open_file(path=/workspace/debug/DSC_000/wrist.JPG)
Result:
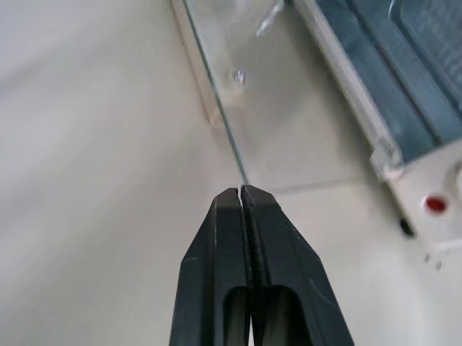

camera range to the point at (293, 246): 0.066 meters
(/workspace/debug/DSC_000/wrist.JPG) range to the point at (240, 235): 0.069 meters
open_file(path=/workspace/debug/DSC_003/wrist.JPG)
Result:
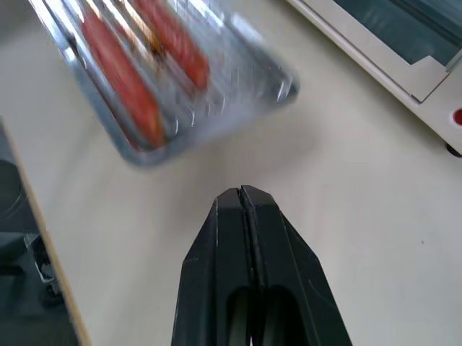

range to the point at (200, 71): 0.201 meters
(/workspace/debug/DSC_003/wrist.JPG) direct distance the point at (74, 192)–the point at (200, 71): 0.127 meters
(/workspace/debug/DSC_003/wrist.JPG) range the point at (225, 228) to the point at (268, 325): 0.023 meters
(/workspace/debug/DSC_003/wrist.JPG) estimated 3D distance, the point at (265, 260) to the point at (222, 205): 0.021 meters
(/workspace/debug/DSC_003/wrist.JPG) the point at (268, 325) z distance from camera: 0.061 meters
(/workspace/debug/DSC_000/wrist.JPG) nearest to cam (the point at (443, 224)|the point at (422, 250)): the point at (443, 224)
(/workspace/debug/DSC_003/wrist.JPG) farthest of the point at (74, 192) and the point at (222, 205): the point at (74, 192)
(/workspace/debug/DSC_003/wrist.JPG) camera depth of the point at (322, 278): 0.061 meters
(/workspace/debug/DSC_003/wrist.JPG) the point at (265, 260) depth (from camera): 0.061 meters
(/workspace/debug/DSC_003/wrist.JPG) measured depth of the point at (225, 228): 0.069 meters
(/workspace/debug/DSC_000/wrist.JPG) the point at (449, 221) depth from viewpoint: 0.199 meters
